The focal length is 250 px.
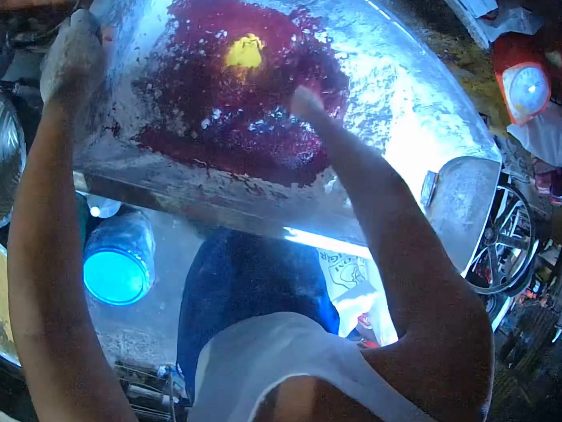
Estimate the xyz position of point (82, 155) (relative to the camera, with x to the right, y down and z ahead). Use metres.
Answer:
(-0.305, -0.090, 0.287)

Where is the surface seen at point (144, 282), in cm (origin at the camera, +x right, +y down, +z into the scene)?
(-52.8, 28.6, 83.4)

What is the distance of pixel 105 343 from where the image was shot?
1101mm

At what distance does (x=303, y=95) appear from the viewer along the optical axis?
527mm

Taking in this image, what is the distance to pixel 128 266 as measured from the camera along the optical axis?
78.5cm

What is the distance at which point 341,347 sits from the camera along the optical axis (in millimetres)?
231

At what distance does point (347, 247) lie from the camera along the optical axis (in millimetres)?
400

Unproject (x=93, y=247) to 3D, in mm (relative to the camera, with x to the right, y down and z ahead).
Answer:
(-683, 141, 714)

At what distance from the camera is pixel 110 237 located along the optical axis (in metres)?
0.765

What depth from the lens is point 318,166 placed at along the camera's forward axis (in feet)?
2.061

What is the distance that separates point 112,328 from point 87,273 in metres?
0.661

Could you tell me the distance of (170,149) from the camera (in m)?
0.482

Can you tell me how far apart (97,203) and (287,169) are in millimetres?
689

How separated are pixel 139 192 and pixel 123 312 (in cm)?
123.6

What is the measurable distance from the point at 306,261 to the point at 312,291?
0.077 metres

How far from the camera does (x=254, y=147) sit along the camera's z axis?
0.565 metres
